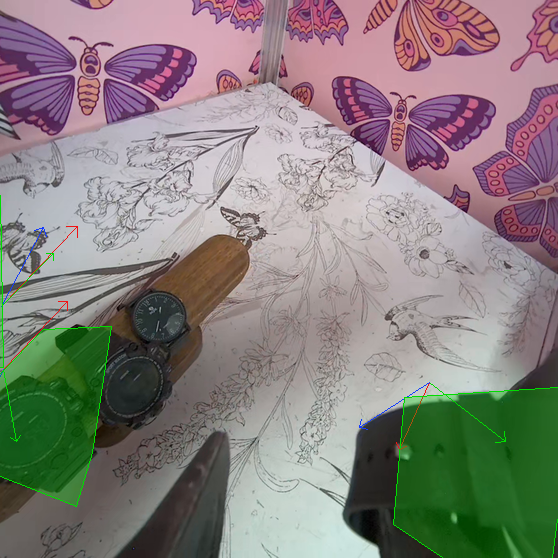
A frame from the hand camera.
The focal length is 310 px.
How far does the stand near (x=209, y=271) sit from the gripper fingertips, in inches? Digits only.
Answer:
8.7
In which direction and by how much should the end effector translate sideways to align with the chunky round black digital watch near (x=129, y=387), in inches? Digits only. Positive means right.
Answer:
-4.6
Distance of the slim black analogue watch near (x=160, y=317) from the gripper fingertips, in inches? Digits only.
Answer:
7.6
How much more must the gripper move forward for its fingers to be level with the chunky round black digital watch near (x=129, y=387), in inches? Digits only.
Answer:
3.8
